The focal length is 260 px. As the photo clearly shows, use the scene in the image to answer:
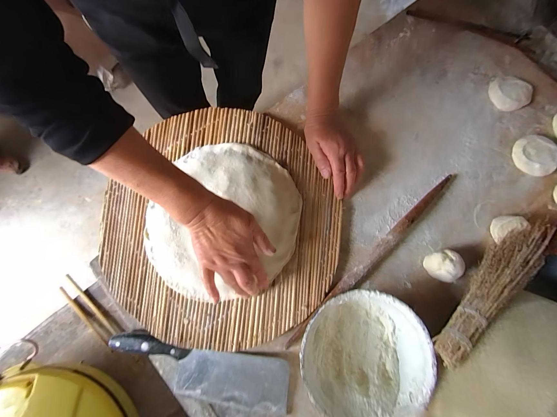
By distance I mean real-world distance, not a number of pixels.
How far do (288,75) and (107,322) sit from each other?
3.930ft

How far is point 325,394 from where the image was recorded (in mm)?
343

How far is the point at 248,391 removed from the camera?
38.4cm

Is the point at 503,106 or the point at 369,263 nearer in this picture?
the point at 369,263

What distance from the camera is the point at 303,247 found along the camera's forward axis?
414 millimetres

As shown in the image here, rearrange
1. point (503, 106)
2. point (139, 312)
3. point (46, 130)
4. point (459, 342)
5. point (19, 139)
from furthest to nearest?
point (19, 139) > point (503, 106) > point (139, 312) > point (459, 342) > point (46, 130)

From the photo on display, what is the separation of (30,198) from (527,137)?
5.285ft

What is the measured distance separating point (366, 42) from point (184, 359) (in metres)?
0.65

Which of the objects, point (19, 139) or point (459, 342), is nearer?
point (459, 342)

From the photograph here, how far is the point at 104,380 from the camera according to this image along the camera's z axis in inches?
16.92

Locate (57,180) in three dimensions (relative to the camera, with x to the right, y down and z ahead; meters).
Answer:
(-0.958, -0.121, 1.108)

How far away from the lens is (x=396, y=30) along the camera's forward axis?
0.51 meters

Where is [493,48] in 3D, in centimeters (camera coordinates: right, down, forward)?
(42.4, -31.8, 50.5)

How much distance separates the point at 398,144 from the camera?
0.47m

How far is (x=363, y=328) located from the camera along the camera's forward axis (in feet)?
1.30

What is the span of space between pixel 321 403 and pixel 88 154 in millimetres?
406

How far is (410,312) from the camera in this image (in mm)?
349

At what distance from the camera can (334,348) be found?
38.3 centimetres

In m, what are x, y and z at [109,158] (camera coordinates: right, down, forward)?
(-0.180, -0.054, 0.272)

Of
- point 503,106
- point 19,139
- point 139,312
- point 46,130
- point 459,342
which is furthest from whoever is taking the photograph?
point 19,139

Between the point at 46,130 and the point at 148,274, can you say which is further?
the point at 148,274

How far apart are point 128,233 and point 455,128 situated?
1.992 feet

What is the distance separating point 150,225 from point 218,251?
14.8cm
